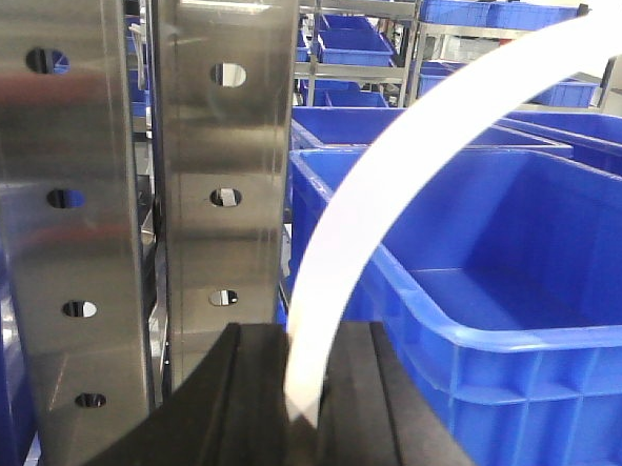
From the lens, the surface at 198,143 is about 192 millimeters away.
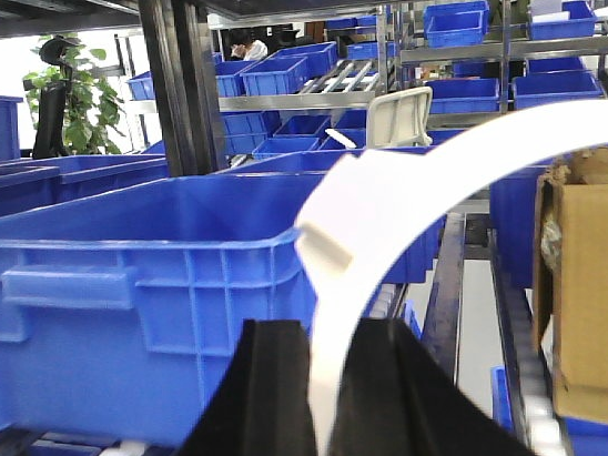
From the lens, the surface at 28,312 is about 428 millimeters away.
